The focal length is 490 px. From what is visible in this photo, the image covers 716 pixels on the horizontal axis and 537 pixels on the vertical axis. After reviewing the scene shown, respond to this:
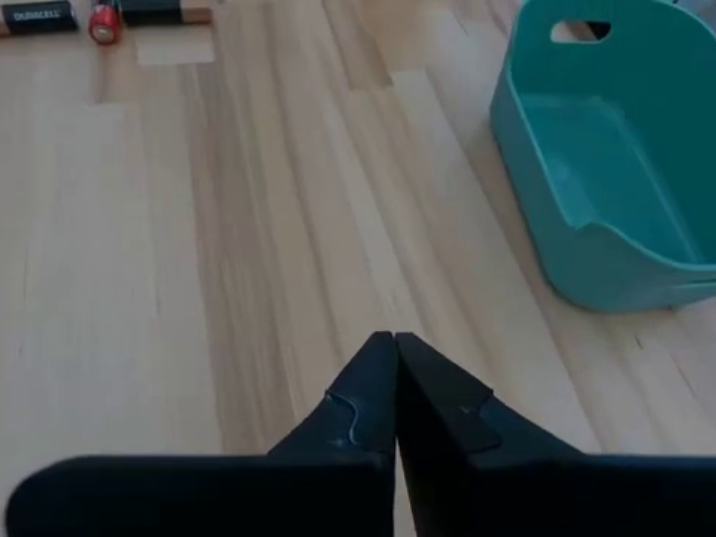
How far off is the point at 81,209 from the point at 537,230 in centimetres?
20.5

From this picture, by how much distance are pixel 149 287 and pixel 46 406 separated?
0.187 ft

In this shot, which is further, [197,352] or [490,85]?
[490,85]

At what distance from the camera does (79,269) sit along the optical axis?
0.197 m

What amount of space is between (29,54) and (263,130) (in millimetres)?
133

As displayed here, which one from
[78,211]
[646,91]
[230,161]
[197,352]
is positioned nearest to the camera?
[197,352]

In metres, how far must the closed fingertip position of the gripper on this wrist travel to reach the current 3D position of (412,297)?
0.106

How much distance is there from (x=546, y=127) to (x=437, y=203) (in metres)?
0.087

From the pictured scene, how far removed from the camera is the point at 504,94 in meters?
0.240

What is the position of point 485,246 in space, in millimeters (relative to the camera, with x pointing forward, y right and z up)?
(233, 61, 10)

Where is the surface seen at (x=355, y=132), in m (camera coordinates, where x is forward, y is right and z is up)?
(0.257, -0.001, 0.072)

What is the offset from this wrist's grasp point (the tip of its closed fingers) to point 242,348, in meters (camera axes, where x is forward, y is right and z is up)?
(0.082, -0.053, -0.013)

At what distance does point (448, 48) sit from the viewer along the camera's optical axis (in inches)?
11.90

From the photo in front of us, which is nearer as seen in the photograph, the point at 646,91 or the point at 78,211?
the point at 78,211

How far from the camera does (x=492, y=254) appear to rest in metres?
0.232

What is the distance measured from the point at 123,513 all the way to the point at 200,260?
181 millimetres

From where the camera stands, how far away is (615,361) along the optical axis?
21.3 centimetres

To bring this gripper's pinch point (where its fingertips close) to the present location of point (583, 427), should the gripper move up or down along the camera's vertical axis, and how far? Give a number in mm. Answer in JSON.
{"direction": "down", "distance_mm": 45}

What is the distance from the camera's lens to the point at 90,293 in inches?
7.59

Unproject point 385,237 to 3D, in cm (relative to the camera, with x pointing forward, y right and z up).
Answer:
(22.7, 1.3, 1.4)

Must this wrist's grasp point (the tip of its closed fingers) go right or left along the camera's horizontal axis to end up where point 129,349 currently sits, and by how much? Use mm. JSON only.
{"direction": "left", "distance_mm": 96}

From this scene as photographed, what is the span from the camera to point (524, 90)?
273 mm

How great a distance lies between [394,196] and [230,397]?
122 millimetres

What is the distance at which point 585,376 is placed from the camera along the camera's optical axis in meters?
0.208

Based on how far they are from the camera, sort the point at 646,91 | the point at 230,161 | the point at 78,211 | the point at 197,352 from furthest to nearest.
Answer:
1. the point at 646,91
2. the point at 230,161
3. the point at 78,211
4. the point at 197,352

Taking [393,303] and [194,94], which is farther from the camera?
[194,94]

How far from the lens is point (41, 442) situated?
164 mm
